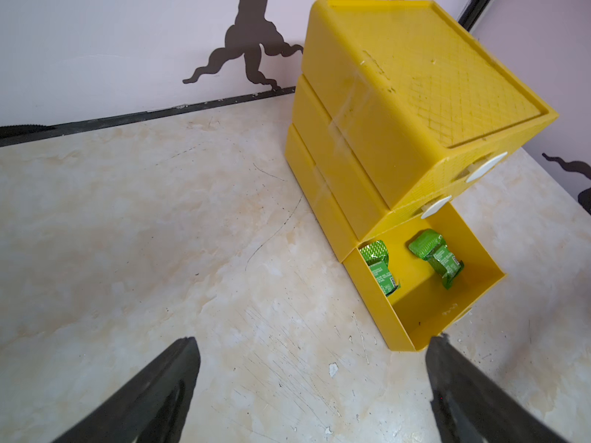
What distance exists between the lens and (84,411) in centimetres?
25.5

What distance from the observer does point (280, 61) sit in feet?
1.639

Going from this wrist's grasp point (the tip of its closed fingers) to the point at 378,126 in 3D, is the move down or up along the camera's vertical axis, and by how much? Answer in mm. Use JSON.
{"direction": "up", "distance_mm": 123}

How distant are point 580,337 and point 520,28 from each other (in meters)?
0.668

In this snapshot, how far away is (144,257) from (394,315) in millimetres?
313

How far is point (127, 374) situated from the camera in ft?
0.892

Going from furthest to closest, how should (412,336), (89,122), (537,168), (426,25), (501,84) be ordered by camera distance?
(537,168)
(89,122)
(412,336)
(426,25)
(501,84)

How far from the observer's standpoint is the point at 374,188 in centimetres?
24.2

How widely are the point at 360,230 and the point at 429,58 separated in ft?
0.585

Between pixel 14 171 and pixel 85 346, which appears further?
pixel 14 171

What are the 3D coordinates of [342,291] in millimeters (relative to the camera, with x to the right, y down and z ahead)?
(68, 91, 350)

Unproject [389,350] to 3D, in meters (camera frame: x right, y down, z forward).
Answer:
(0.124, 0.158, 0.326)

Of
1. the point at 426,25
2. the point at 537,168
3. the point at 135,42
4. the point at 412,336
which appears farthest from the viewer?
the point at 537,168

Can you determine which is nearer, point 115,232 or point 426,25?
point 426,25

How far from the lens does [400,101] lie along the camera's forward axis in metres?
0.190

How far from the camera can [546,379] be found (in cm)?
34.2

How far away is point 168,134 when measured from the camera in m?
0.410

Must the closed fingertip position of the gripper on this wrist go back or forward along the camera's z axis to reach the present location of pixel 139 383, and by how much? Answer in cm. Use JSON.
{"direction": "back", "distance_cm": 2.3}

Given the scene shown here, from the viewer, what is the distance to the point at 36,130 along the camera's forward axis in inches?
15.42

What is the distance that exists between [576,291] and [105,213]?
2.507ft

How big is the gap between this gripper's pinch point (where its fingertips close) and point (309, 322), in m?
0.239

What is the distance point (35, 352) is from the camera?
268 millimetres

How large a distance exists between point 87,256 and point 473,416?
387 millimetres

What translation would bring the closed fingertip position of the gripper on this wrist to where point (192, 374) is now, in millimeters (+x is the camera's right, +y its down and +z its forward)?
(-50, 17, 18)

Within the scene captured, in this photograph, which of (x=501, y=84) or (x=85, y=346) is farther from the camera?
(x=85, y=346)

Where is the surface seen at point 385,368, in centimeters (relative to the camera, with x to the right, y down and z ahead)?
(11.5, 17.4, 31.5)

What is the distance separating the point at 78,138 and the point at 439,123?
476 mm
